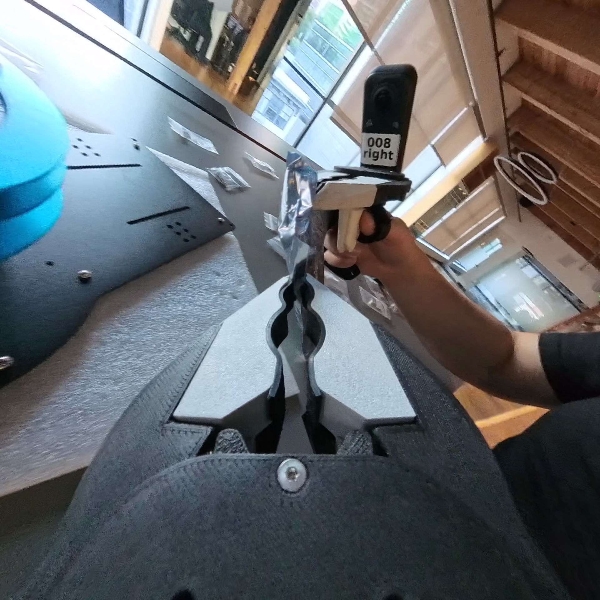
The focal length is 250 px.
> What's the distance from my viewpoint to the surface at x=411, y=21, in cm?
Looks like 306.2cm.
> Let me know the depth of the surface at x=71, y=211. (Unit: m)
Around 0.157m.
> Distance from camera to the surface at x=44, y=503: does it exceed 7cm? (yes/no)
yes
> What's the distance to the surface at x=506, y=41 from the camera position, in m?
Roughly 3.631m from the viewpoint.
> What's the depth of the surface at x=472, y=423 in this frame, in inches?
Depth: 2.5in.
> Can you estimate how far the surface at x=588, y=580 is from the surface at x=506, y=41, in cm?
Estimated: 593.2cm.
